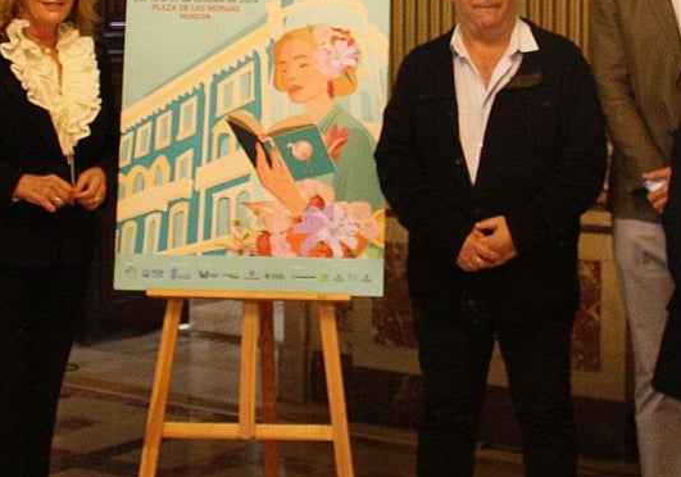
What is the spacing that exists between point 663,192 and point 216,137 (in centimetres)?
113

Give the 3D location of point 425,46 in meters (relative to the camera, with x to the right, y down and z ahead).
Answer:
(0.21, -0.48, 4.13)

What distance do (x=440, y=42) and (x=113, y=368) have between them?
3.39m

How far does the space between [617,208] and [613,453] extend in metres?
1.56

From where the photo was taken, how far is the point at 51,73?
4.06 m

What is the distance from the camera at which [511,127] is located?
13.0ft

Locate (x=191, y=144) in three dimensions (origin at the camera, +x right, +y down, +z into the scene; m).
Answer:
(-0.38, -0.24, 4.16)

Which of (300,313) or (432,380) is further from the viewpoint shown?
(300,313)

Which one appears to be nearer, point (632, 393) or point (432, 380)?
point (432, 380)

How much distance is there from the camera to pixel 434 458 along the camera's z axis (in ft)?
13.5

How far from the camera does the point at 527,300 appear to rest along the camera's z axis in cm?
396

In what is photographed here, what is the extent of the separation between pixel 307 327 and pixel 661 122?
8.17 feet

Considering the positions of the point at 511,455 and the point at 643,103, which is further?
the point at 511,455

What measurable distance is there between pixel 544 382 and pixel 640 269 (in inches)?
14.6

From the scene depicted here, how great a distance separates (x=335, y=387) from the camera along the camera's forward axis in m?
3.99

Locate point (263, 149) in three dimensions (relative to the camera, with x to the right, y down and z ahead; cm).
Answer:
(-19, -23, 414)

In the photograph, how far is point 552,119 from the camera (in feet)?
13.0

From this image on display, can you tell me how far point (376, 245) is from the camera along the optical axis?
411cm

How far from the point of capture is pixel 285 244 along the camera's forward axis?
411 cm

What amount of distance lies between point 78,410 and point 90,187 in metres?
2.39

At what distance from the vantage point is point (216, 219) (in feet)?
13.6
